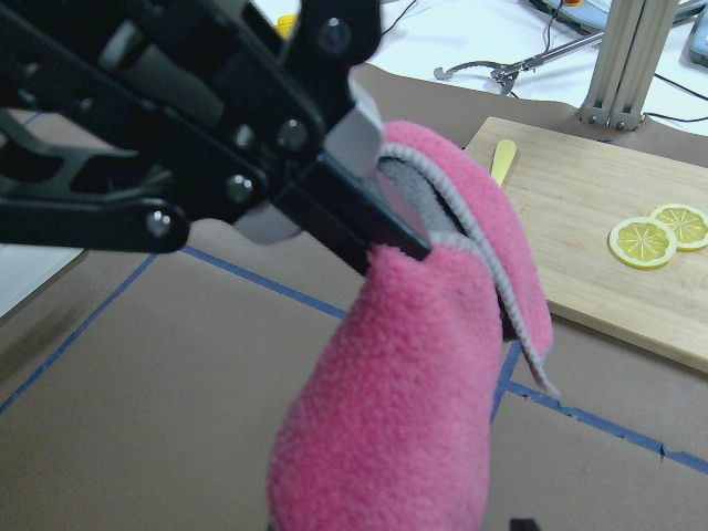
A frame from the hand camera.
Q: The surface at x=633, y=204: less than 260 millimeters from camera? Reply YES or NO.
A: NO
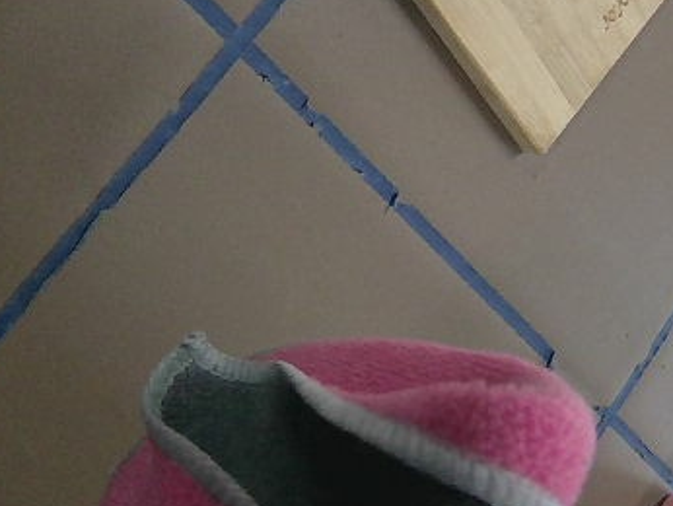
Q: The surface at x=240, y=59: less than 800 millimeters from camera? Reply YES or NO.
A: YES
